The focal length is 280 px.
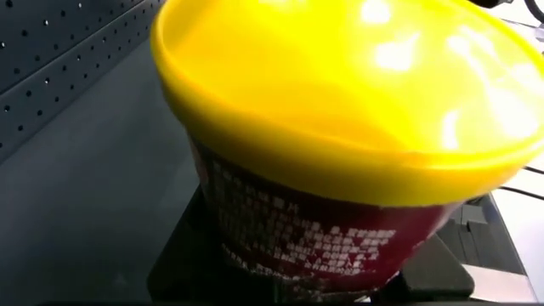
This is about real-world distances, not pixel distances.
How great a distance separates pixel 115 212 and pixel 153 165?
0.180 feet

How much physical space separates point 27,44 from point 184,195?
215 millimetres

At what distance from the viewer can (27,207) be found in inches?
8.98

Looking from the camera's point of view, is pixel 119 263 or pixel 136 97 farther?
pixel 136 97

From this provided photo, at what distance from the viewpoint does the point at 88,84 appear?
0.352 metres

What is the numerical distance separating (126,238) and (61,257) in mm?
43

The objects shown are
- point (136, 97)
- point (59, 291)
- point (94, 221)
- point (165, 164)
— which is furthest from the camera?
point (136, 97)

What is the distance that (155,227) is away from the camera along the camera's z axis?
0.738ft

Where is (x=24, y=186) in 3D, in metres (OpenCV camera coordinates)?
(-0.213, 0.023, 0.241)

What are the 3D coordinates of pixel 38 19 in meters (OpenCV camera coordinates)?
(-0.231, -0.140, 0.277)

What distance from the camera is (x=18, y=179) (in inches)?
9.65

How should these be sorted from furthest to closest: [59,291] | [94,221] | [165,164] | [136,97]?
[136,97]
[165,164]
[94,221]
[59,291]

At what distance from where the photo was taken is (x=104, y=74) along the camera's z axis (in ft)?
1.222

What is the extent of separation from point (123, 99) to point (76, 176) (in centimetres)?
12.3

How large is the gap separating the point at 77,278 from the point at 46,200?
0.082 m

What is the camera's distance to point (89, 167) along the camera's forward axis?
0.260 m

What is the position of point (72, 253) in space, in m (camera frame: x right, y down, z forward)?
(-0.146, 0.069, 0.205)

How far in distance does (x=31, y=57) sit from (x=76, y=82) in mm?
59

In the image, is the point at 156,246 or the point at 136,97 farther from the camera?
the point at 136,97

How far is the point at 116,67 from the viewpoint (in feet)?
1.269

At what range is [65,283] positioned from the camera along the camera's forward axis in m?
0.192

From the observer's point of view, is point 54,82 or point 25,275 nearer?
point 25,275

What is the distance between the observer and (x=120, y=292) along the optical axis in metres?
0.191
